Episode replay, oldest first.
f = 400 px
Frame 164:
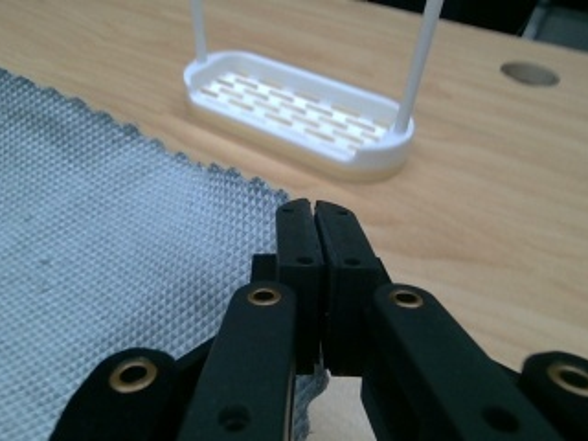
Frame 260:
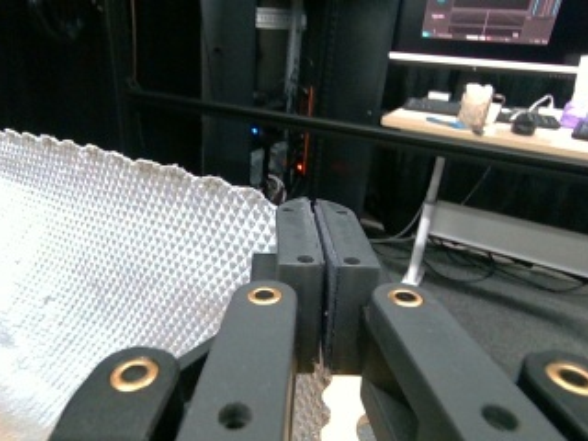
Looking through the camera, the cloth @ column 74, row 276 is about 19.2 centimetres away.
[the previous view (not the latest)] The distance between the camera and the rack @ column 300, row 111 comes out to 27.6 centimetres.
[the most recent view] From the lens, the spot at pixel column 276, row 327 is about 6.4 centimetres away.
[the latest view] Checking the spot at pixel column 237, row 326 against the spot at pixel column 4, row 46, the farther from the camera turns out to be the spot at pixel column 4, row 46.
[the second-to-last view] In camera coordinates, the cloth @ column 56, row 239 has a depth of 16.5 centimetres.
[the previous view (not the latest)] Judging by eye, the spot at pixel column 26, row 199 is 17.2 centimetres from the camera.
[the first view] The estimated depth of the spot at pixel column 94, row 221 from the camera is 16.7 centimetres.
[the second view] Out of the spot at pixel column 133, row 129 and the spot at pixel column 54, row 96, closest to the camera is the spot at pixel column 54, row 96.
